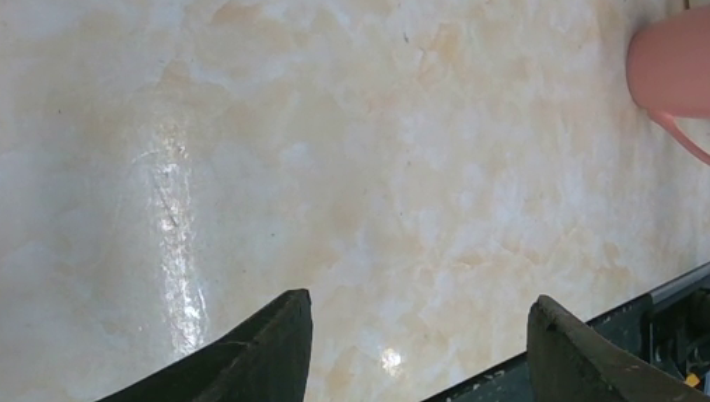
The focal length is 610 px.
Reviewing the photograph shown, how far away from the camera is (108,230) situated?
7.93 inches

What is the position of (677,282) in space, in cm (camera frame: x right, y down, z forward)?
(28.2, 7.1, 50.1)

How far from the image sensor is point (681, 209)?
0.504 m

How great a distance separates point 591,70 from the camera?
15.55 inches

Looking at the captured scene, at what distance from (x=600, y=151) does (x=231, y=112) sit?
0.917ft

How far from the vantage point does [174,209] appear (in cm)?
21.5

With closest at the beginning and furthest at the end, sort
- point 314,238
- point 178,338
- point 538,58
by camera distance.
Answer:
point 178,338 → point 314,238 → point 538,58

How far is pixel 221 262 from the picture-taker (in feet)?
0.745

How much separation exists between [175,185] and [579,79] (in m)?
0.277

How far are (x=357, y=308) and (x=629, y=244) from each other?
27.0 centimetres

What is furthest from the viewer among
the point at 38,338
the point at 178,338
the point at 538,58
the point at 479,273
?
the point at 538,58

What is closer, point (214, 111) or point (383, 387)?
point (214, 111)

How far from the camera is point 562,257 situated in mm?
380

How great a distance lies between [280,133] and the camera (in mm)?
242

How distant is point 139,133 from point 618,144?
339 millimetres

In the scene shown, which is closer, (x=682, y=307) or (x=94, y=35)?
(x=94, y=35)

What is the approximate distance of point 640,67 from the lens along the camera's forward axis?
0.417 meters

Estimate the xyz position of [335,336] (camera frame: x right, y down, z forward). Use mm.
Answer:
(-8, 59, 262)

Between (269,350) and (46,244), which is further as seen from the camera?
(46,244)

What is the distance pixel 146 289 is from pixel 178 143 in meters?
0.051

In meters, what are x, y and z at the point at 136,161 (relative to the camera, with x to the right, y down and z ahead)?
(-0.071, -0.013, 0.206)

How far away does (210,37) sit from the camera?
0.223 m

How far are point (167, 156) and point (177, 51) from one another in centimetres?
3.6
